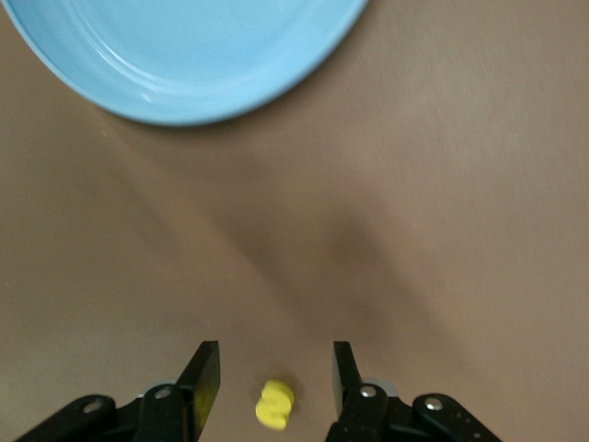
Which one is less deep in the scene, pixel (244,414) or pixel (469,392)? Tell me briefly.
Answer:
Of pixel (469,392) and pixel (244,414), the one nearer the lens is pixel (469,392).
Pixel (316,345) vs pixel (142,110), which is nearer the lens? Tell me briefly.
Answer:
Depth-wise, of pixel (316,345) and pixel (142,110), the nearer is pixel (142,110).
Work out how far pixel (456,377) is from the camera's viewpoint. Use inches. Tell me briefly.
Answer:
The distance from the camera to pixel (456,377) is 7.5 inches.
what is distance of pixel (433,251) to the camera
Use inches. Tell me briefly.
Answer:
Relative to the camera, pixel (433,251) sits at a depth of 7.1 inches.
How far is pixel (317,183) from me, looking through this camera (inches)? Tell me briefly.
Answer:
The camera is separated from pixel (317,183) by 7.3 inches.
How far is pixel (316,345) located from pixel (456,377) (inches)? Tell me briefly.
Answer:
Pixel (456,377) lies at a distance from pixel (316,345) of about 3.0 inches.
